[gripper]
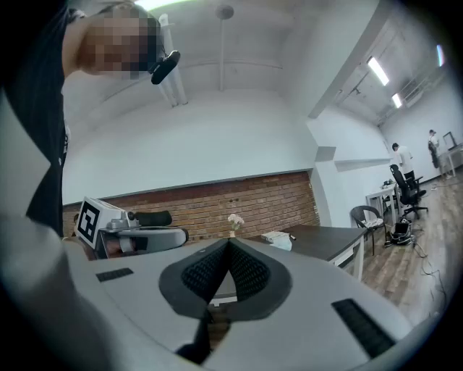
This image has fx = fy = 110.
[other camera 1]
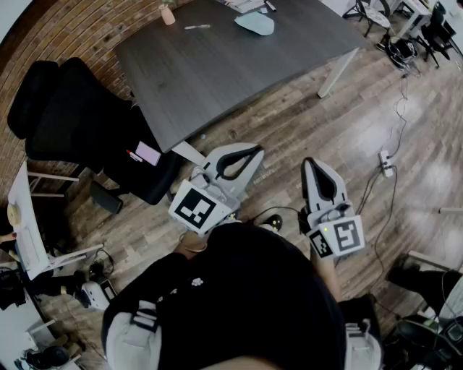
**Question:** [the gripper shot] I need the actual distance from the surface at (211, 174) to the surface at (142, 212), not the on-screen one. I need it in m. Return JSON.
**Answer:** {"answer_m": 1.01}

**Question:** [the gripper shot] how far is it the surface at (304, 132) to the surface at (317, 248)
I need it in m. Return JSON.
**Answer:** {"answer_m": 1.42}

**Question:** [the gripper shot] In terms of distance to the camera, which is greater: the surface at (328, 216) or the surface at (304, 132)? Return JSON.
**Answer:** {"answer": "surface at (304, 132)"}

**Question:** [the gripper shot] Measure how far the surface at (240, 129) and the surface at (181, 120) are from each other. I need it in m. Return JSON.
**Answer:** {"answer_m": 0.85}

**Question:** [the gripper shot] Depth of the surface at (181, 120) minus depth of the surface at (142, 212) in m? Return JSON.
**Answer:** {"answer_m": 0.22}

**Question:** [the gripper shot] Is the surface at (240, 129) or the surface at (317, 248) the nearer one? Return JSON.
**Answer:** {"answer": "surface at (317, 248)"}

